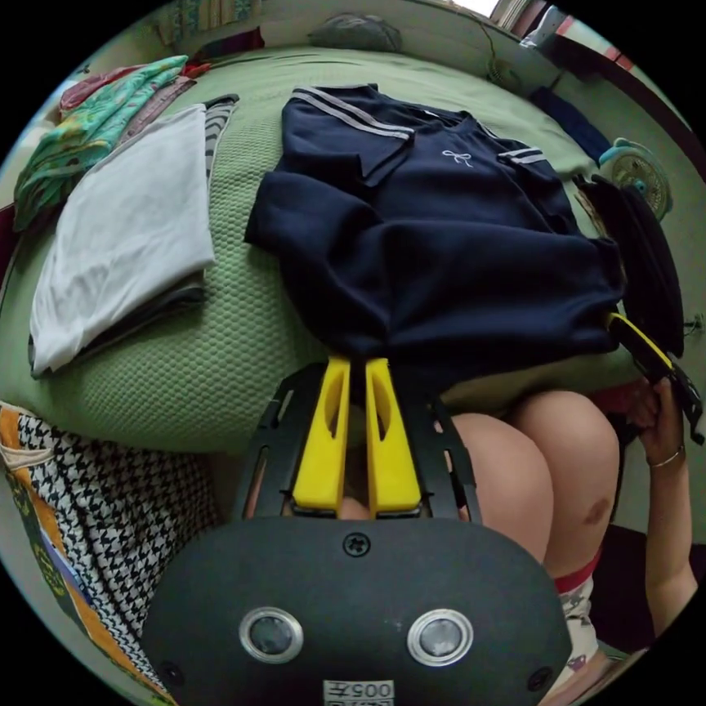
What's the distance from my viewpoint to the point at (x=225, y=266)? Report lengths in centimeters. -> 17.9 cm
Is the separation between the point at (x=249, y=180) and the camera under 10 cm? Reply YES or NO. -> NO
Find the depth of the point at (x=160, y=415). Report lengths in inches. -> 6.6 in
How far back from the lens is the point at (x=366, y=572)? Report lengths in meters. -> 0.037 m
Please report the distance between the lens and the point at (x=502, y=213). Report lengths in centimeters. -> 22.2 cm
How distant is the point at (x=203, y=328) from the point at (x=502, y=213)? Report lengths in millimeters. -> 352 mm
